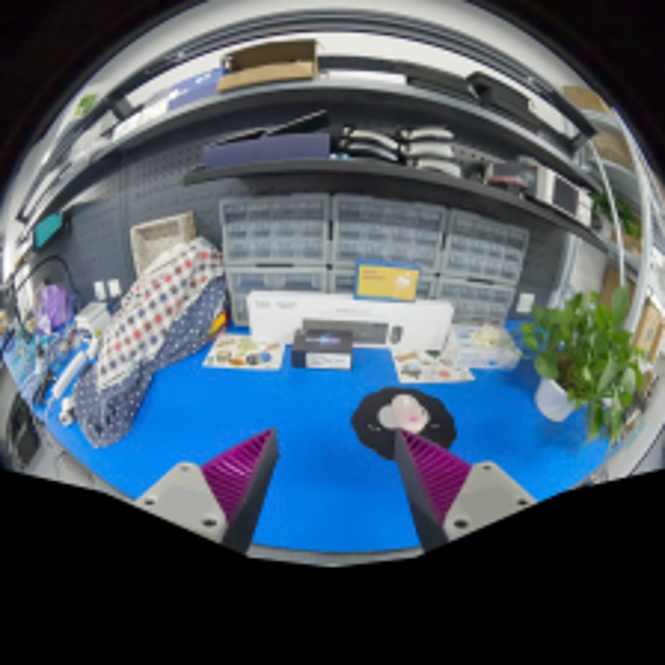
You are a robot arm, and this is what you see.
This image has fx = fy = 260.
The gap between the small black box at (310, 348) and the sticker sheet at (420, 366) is 11.0 cm.
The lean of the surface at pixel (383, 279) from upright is 1°.
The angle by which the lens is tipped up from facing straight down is 57°.
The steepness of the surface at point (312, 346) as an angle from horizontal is 8°.
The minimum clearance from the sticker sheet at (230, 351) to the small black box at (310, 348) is 3.7 cm.
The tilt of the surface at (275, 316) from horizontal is 89°.
